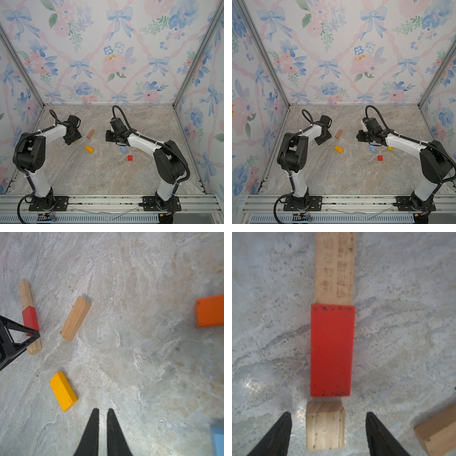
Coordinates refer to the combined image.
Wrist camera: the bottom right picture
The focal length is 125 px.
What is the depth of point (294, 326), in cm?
9.3
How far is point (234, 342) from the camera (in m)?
0.09
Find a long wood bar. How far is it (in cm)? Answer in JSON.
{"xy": [335, 266], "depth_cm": 7.6}
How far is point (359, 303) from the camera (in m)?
0.10
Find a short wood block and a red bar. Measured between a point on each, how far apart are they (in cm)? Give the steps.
Short wood block: pixel (325, 427), depth ≈ 9.3 cm
Red bar: pixel (331, 349), depth ≈ 8.4 cm
Gap across the image ≈ 5.4 cm
Depth gap = 9.3 − 8.4 = 0.9 cm
Straight-line distance = √(gap across the image² + depth gap²) = √(5.4² + 0.9²) = 5.5 cm
